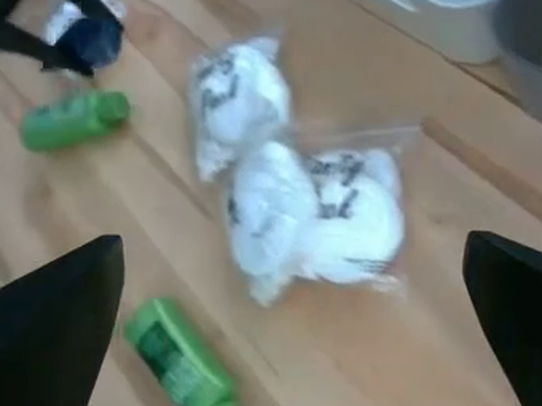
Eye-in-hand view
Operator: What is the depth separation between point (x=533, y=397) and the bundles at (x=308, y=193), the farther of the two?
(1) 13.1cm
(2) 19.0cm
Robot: 2
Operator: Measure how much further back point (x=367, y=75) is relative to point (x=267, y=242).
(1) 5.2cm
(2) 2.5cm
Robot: 1
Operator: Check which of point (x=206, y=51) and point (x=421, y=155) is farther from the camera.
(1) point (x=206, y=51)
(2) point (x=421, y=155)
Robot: 1
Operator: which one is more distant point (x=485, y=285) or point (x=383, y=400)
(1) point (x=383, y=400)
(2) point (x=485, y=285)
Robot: 1
